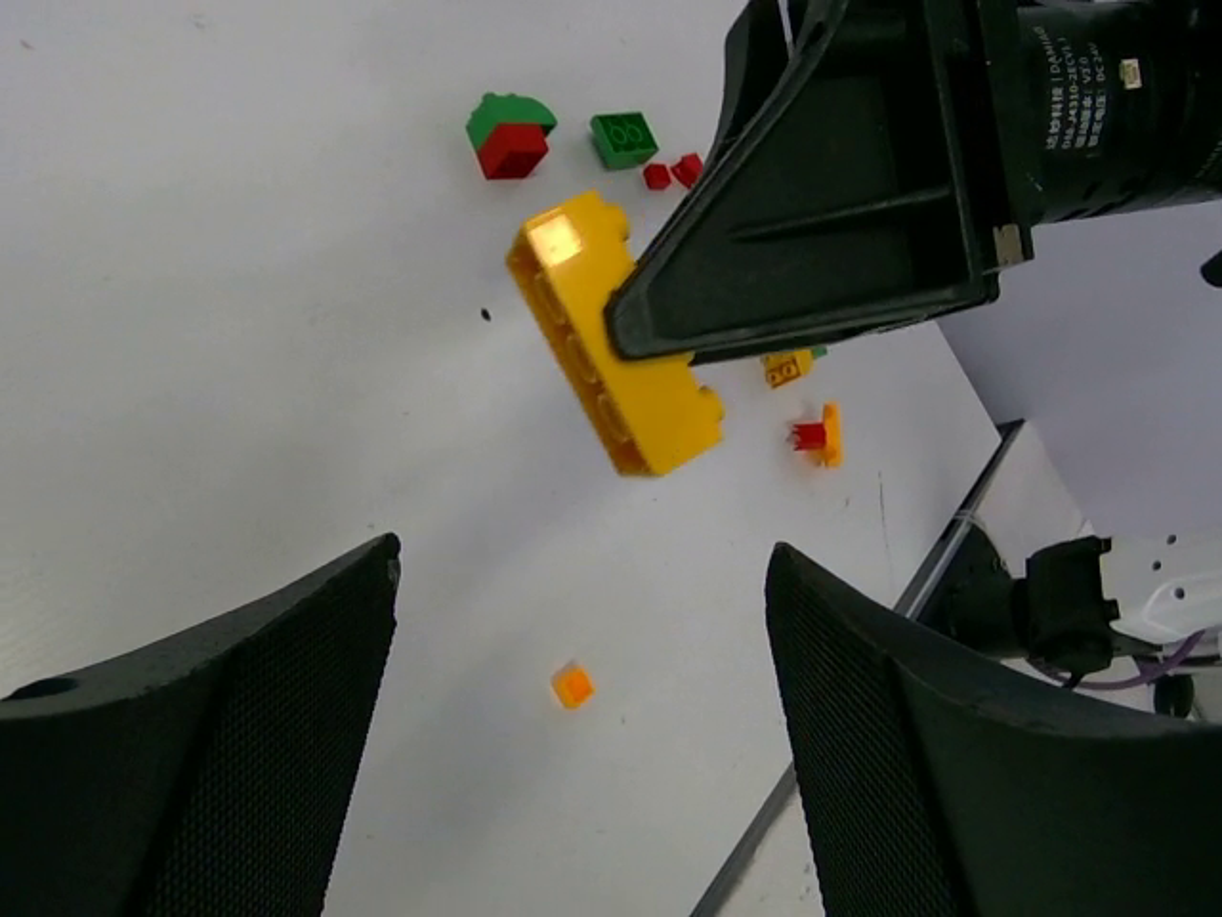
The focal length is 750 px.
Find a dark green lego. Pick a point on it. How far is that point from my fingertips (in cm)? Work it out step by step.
Where the fingertips would meet: at (578, 552), depth ≈ 14.9 cm
Dark green lego: at (625, 144), depth ≈ 52.5 cm
Ahead = object depth − fingertip depth = 52.5 − 14.9 = 37.6 cm
Right of the fingertips ≈ 1.8 cm
Down from the fingertips ≈ -24.3 cm
Distance = √(ahead² + right² + down²) = √(37.6² + 1.8² + (-24.3)²) = 44.8 cm
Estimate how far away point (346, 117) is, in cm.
42.4
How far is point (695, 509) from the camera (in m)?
0.500
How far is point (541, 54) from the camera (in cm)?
52.9
